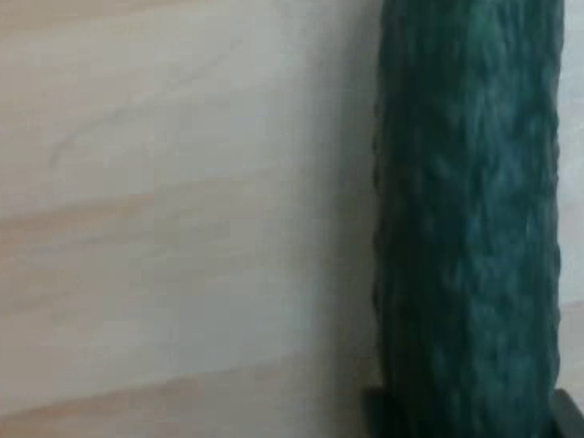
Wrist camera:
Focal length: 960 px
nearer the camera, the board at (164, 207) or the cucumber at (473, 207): cucumber
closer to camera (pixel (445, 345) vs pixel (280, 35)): pixel (445, 345)
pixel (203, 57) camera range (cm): 25.0
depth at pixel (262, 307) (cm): 23.5
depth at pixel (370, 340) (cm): 23.2
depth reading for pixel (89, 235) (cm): 24.1
